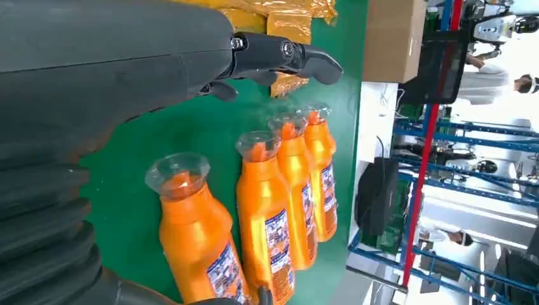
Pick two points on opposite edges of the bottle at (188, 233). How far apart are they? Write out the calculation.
Actual span: about 7.5 cm
Opposite edges: (161, 241), (231, 223)
Span in pixels = sqrt((231 - 161)^2 + (241 - 223)^2) = 72 px
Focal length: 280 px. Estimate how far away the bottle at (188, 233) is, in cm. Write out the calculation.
Depth = focal length * actual span / span in pixels = 280 * 7.5 / 72 = 29.2 cm
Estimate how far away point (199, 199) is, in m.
0.28
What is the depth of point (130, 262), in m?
0.28
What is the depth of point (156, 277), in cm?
30.9
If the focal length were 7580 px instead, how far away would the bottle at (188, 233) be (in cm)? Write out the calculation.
Depth = focal length * actual span / span in pixels = 7580 * 7.5 / 72 = 789.6 cm
